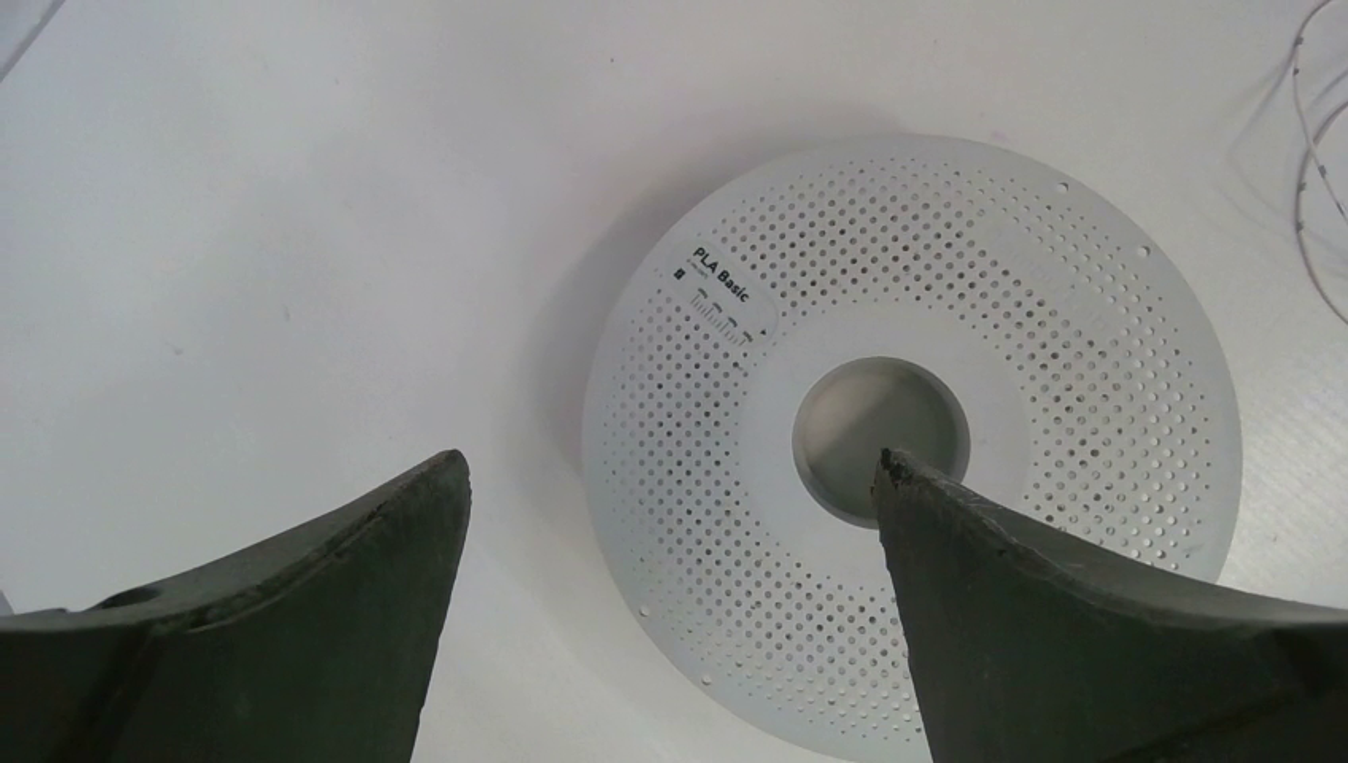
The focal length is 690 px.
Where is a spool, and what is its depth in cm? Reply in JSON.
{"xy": [900, 294], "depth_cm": 21.5}
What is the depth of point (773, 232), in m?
0.226
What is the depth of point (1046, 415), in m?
0.204
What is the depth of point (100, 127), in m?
0.389
